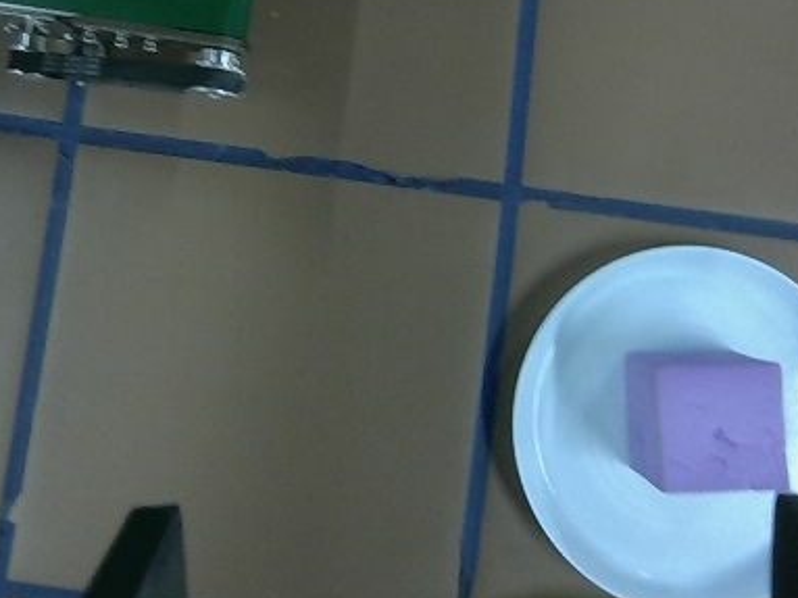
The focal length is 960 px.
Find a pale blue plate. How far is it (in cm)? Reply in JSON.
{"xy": [584, 509], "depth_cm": 51.0}
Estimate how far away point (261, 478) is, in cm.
51.3
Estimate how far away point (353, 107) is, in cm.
52.9
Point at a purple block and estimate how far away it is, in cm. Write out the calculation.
Position in the image: (707, 430)
Edge pixels: (628, 422), (784, 422)
Size in the image = 784 - 628 = 156 px
Real size: about 7.7 cm
Depth = focal length * real size / size in the image = 960 * 7.7 / 156 = 47.4 cm
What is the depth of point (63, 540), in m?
0.509
